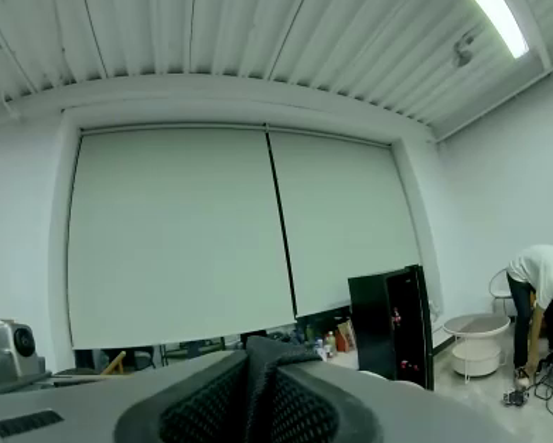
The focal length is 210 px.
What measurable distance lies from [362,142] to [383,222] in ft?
3.253

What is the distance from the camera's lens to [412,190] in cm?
239.0

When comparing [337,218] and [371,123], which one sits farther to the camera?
[371,123]

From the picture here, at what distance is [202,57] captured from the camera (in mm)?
1486

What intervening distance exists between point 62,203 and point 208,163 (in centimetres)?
119.4

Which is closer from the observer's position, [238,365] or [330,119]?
[238,365]

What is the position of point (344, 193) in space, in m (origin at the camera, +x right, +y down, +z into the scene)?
(0.675, -0.287, 2.112)

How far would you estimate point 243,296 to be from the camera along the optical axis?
1497mm

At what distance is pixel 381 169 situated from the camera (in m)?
2.447

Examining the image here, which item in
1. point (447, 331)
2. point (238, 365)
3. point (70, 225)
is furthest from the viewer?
point (447, 331)

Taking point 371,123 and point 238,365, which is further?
point 371,123

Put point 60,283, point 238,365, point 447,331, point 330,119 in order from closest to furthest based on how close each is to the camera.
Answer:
point 238,365
point 60,283
point 447,331
point 330,119

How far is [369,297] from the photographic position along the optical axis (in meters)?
1.354

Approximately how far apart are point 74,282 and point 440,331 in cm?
341.6

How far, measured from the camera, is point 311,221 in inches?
74.04

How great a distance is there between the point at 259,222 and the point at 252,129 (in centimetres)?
92.5

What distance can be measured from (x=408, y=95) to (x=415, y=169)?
2.844 ft

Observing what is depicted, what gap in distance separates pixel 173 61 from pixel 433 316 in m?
3.392

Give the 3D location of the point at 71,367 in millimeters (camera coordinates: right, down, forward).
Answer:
(-1394, 970, 881)

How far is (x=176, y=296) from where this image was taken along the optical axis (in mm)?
1336

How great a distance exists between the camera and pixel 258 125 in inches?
78.27

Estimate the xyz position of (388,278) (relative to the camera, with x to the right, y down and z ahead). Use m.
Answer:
(0.729, 0.353, 1.287)

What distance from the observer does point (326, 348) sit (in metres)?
1.495
